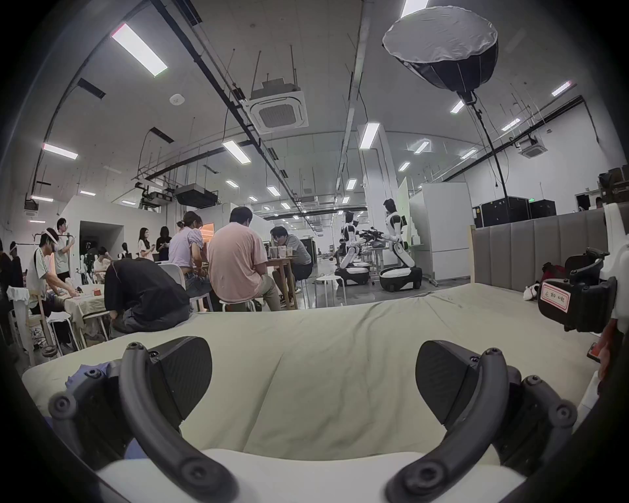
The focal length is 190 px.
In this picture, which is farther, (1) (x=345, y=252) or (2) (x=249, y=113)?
(1) (x=345, y=252)

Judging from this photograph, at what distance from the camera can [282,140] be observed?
19.597 feet

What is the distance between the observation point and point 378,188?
569.2 cm

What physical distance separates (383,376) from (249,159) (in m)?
5.223

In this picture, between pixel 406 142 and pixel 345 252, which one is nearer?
pixel 345 252

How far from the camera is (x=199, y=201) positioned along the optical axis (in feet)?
19.802

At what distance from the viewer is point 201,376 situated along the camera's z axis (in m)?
0.074

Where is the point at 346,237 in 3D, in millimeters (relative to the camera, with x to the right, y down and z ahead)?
(639, -306, 3798)

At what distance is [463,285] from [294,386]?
1122 millimetres

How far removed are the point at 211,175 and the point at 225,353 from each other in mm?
7868

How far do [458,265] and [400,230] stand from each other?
1.294 meters

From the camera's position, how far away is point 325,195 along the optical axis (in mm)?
8361

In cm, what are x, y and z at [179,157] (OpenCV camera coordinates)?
(-492.6, -345.3, 505.2)

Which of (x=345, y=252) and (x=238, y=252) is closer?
(x=238, y=252)

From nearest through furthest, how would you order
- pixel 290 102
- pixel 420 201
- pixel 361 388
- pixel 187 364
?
pixel 187 364, pixel 361 388, pixel 290 102, pixel 420 201

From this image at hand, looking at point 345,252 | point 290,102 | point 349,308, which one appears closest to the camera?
point 349,308

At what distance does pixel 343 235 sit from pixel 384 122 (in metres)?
4.688

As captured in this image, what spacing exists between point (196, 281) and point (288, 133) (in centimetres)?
611.2

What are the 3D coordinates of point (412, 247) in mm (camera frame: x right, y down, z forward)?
(1972, -102, 3450)

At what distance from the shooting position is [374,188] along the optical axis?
573.2cm

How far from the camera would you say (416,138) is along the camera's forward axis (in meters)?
5.729

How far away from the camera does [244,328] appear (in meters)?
0.728

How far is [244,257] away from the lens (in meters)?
1.387
